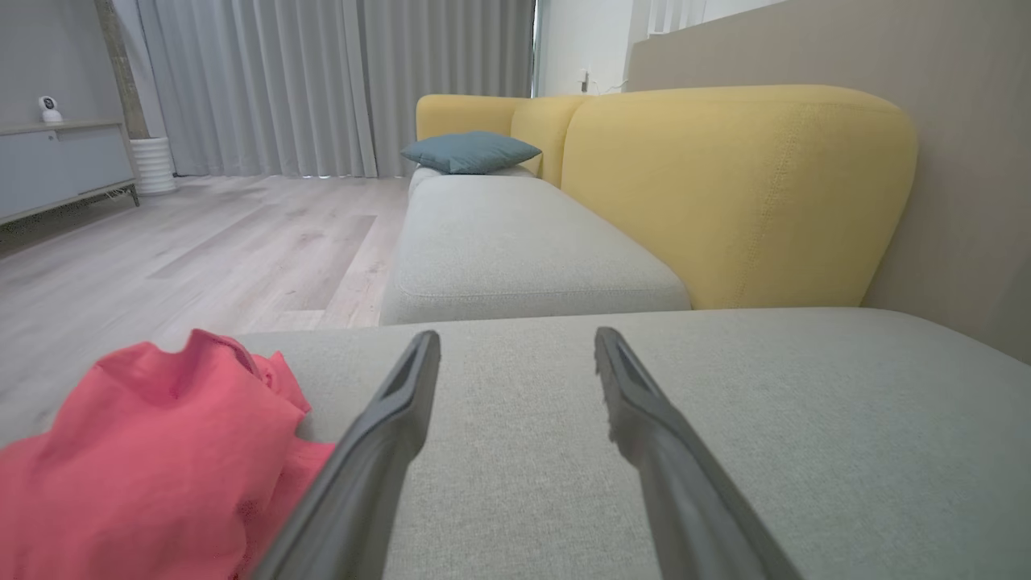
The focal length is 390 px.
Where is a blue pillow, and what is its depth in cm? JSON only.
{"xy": [481, 151], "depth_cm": 165.6}
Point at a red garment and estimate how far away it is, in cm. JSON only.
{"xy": [151, 492], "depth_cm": 15.4}
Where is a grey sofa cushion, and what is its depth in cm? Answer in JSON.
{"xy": [510, 254], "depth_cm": 73.5}
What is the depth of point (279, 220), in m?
2.134
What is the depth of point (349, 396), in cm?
34.2
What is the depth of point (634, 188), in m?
1.013
